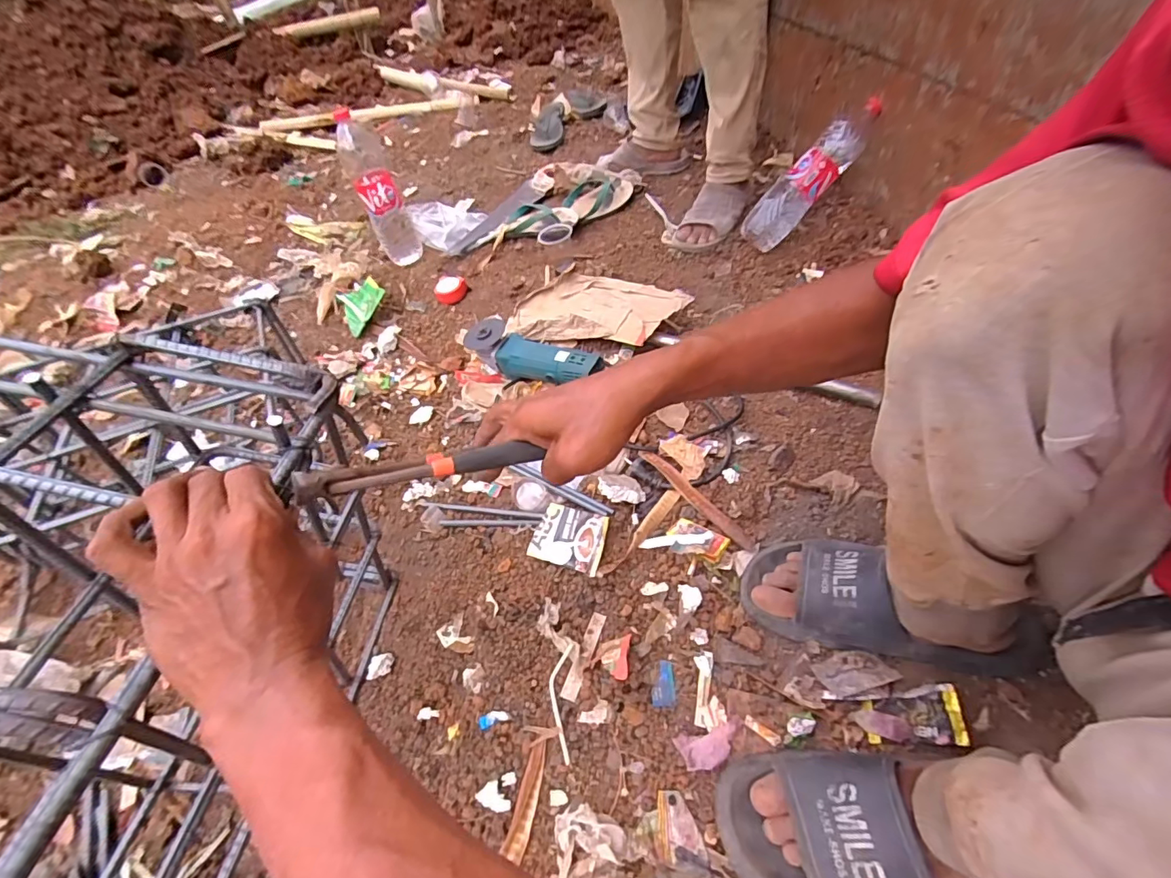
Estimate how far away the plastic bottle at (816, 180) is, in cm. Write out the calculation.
Endpoints: (880, 97), (750, 244)
Physical span ≈ 39.4 cm
Span in pixels = √((880 − 750)² + (244 − 97)²) = 196 px
Focal length ≈ 500 px
Distance from the camera = focal length × physical span ÷ span in pixels = 500 × 39.4 ÷ 196 = 100.5 cm
